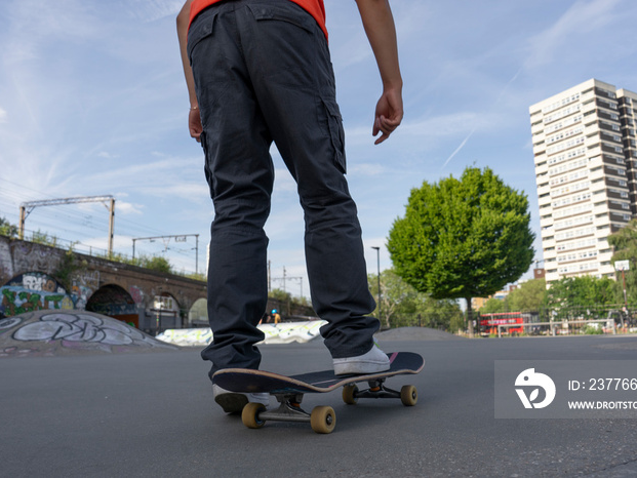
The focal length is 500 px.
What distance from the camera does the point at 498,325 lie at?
84.5ft

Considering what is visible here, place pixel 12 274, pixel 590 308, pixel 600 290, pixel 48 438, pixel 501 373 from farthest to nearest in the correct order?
pixel 600 290, pixel 590 308, pixel 12 274, pixel 501 373, pixel 48 438

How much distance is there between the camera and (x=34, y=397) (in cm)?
247

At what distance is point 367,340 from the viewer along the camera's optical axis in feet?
5.55

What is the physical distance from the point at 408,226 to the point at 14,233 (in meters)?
18.6

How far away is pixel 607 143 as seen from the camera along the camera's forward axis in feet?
248

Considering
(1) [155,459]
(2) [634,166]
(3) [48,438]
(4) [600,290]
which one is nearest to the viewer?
(1) [155,459]

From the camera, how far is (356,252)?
1.72m

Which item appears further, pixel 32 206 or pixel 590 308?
pixel 32 206

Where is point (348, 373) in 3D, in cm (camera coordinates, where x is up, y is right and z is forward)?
(-45, 10, 167)

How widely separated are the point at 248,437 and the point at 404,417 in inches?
20.4

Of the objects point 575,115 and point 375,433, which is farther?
point 575,115

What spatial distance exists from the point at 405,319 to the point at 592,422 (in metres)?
28.1

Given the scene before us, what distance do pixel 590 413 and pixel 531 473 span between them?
749 millimetres

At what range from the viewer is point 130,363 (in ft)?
17.7

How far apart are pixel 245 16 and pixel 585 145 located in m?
87.7

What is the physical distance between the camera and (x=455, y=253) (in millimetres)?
25812

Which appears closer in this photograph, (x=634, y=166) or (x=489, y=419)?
(x=489, y=419)

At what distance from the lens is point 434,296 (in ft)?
90.5

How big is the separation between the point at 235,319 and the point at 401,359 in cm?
78

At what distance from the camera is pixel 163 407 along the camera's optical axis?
81.0 inches

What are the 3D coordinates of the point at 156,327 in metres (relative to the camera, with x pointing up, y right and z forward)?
(-5.12, -9.34, 29.29)

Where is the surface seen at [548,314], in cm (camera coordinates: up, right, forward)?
(-395, 1204, 2602)
